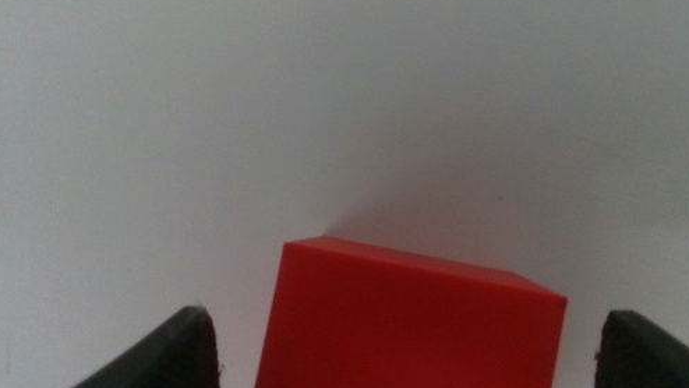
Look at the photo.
What planar nudge makes the fingers point straight at the red cube at 407,341? [centimeters] right 0.0, then up 1.0
